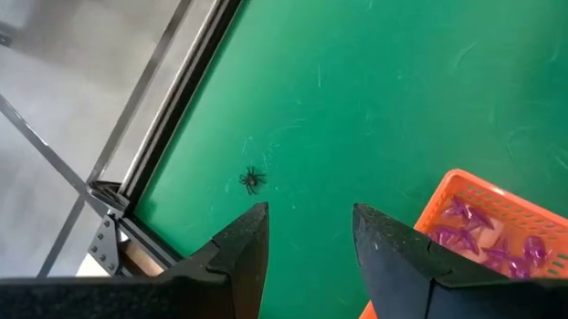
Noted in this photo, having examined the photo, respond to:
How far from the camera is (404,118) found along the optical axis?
296 mm

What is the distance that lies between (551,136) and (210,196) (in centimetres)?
34.7

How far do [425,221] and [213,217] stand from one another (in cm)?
24.0

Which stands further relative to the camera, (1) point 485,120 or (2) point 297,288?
(2) point 297,288

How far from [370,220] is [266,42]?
32.6cm

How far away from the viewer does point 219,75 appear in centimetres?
38.7

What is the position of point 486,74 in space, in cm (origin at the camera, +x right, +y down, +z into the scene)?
(18.9, -8.0, 27.5)

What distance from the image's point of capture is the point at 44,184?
5.979 feet

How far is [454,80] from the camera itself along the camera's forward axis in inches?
11.17

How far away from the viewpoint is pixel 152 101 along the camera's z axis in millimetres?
1559

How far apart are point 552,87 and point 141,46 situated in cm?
182.9

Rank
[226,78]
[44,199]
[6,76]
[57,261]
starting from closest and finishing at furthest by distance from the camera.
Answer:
[226,78]
[57,261]
[44,199]
[6,76]

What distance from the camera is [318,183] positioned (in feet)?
1.049

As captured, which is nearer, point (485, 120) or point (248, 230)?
point (248, 230)

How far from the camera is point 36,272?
174.0 centimetres

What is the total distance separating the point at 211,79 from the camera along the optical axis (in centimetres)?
39.1

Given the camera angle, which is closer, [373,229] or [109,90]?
[373,229]

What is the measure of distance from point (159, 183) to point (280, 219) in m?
0.183

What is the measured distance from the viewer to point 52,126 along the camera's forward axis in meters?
1.864

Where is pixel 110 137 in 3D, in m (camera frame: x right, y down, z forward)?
(-0.976, -0.125, 1.651)

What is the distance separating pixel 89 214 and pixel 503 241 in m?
1.891

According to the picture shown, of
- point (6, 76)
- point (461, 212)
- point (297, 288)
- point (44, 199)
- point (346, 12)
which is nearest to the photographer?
point (461, 212)

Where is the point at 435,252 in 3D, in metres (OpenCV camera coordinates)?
(0.035, 0.022, 0.068)
